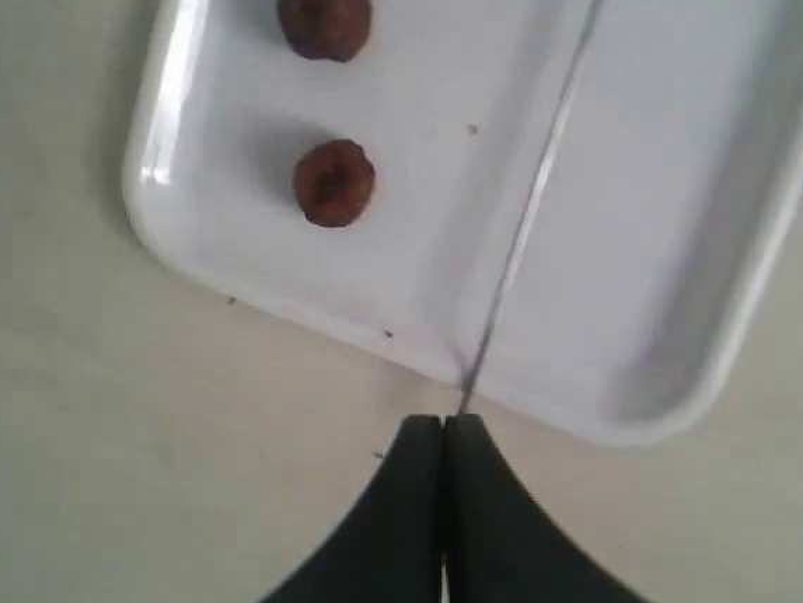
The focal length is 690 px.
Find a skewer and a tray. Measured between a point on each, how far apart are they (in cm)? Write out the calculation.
Skewer: pixel (530, 204), depth ~ 21.5 cm
Tray: pixel (663, 175), depth ~ 20.7 cm
Offset in the image plane ~ 3.9 cm
Depth offset = 21.5 - 20.7 = 0.8 cm
Straight-line distance = sqrt(offset in the image plane**2 + depth offset**2) = sqrt(3.9**2 + 0.8**2) = 4.0 cm
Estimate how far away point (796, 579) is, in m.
0.212
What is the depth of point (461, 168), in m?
0.218
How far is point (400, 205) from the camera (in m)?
0.223
